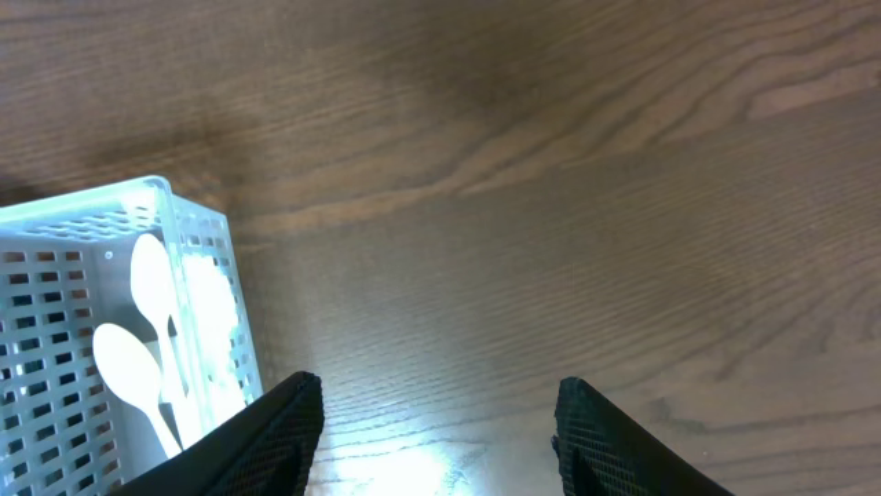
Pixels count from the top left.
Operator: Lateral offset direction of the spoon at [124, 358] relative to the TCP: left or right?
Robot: Left
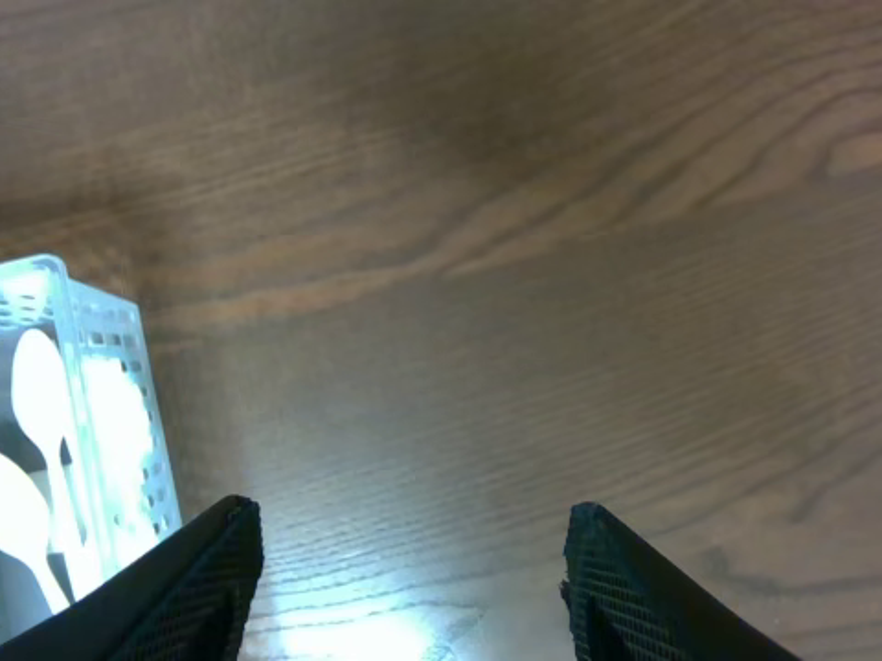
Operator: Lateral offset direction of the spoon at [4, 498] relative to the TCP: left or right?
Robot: Left
